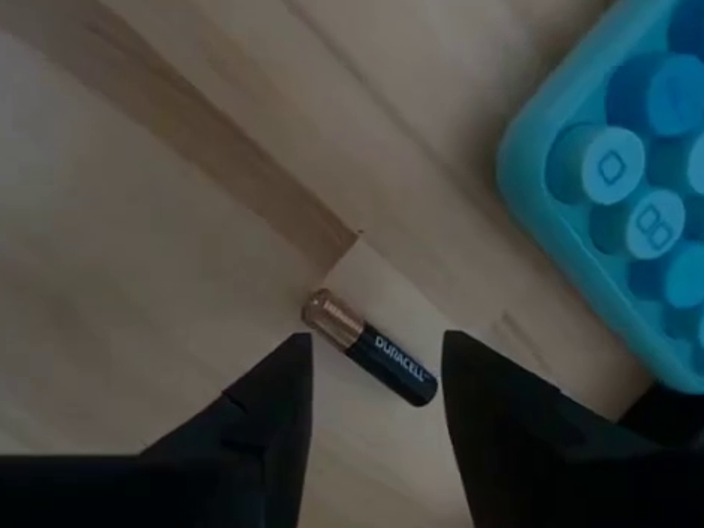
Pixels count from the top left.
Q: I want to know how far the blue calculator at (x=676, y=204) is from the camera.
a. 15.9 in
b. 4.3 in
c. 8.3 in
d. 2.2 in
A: b
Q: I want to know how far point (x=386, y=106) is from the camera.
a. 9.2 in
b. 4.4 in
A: b
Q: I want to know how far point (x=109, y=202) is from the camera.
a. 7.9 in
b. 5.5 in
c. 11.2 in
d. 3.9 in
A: d
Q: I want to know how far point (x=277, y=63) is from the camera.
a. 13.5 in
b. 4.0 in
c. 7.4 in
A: b
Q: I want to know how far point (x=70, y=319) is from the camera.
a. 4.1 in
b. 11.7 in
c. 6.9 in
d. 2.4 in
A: a
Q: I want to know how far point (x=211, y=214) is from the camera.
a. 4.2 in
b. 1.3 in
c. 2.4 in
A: a
